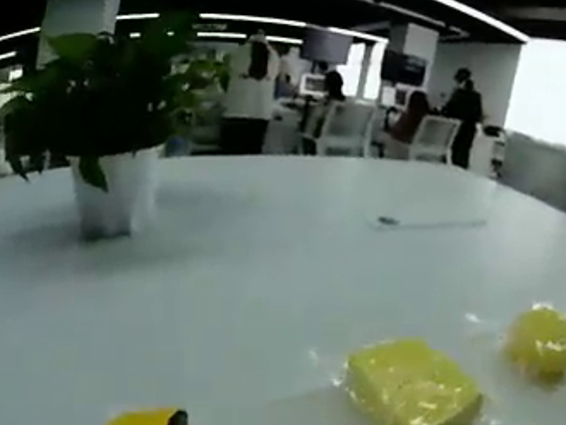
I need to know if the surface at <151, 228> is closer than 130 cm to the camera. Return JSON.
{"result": true}
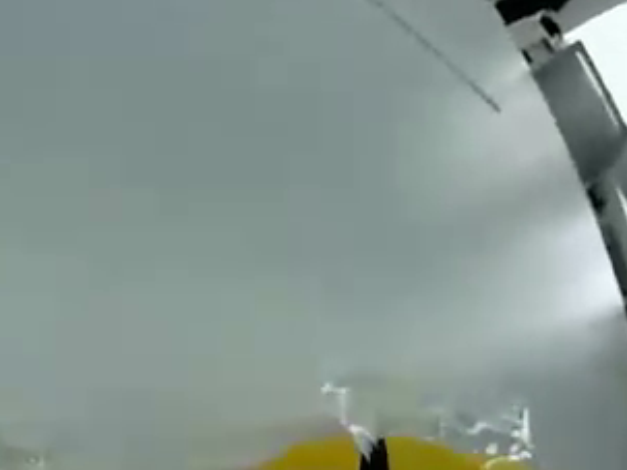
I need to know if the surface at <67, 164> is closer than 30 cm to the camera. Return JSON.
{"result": true}
